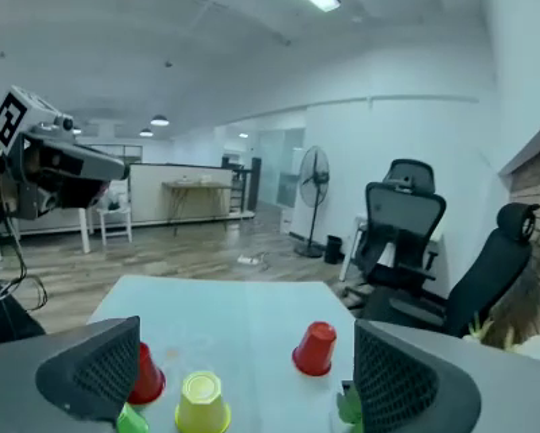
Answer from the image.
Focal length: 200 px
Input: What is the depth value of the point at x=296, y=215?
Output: Close to 330.9 cm.
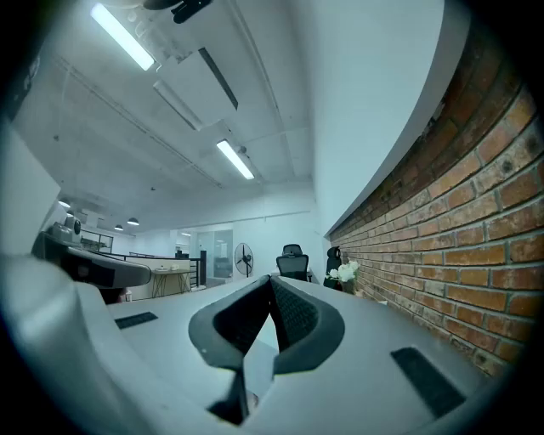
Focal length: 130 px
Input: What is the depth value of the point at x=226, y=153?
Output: Close to 212.1 cm.
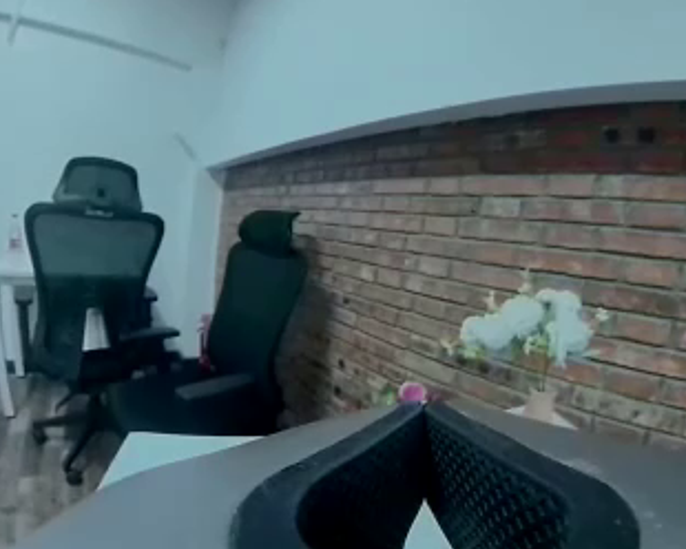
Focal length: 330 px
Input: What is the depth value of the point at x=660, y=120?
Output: Close to 44.3 cm.
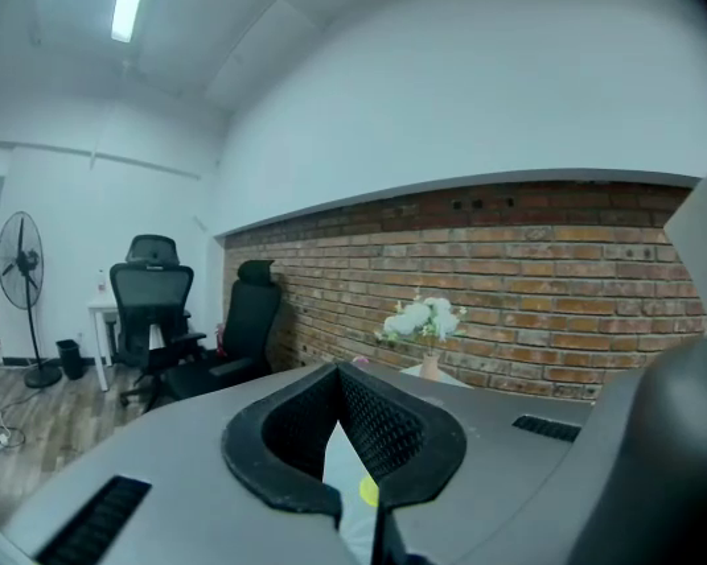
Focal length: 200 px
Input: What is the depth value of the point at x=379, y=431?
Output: Close to 8.0 cm.
